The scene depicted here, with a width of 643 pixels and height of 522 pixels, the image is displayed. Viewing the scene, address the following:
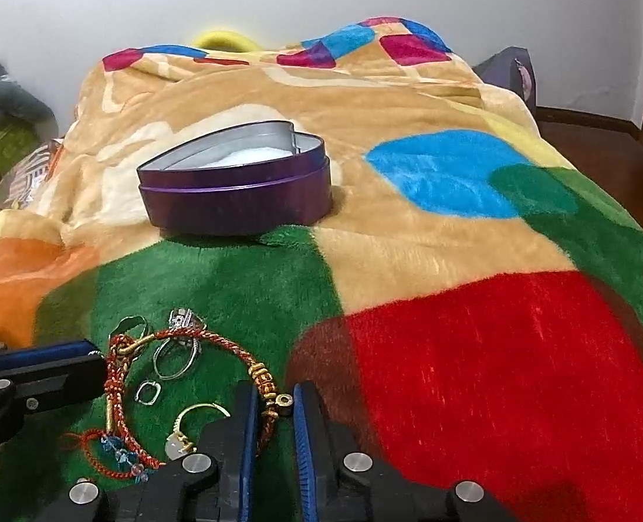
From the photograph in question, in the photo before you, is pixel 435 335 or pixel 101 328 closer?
pixel 435 335

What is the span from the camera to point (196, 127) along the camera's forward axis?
30.1cm

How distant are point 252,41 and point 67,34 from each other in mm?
829

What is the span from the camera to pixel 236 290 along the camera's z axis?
148mm

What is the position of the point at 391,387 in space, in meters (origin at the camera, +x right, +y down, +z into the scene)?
(0.023, 0.038, 0.106)

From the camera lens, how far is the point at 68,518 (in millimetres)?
44

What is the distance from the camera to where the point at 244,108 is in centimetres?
30.5

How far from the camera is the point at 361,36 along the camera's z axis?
61.4 cm

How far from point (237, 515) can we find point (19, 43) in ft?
6.48

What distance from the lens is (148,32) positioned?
114.5 cm

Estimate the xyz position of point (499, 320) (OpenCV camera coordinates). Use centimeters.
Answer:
(6.2, 1.9, 11.4)

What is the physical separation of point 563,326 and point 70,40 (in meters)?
1.81

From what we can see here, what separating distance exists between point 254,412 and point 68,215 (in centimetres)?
25.0

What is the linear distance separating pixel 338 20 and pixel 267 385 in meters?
1.45

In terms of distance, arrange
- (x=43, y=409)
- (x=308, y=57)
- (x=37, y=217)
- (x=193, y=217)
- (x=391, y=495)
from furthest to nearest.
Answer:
(x=308, y=57) → (x=37, y=217) → (x=193, y=217) → (x=43, y=409) → (x=391, y=495)

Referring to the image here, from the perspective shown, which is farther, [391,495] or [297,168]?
[297,168]

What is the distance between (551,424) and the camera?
0.285 feet

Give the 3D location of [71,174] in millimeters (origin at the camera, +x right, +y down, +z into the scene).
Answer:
(-237, -93, 285)

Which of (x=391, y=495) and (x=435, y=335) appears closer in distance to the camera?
(x=391, y=495)

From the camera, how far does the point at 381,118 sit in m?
0.26

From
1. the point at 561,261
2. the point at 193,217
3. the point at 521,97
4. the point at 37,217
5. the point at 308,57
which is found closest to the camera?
the point at 561,261

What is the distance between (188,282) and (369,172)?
12.0 cm

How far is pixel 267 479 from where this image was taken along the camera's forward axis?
9.0 centimetres
